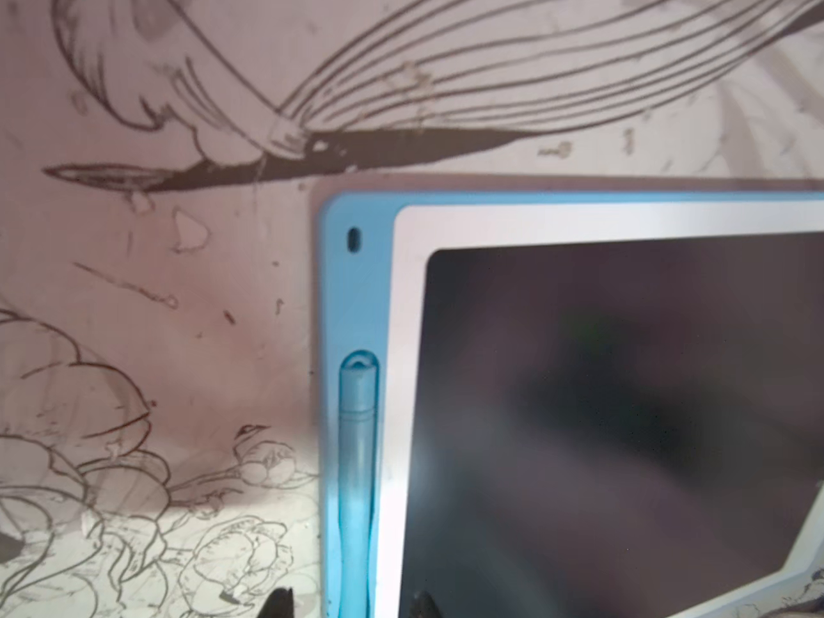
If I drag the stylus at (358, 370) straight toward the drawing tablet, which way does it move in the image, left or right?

right

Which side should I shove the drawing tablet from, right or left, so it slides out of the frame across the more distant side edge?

right

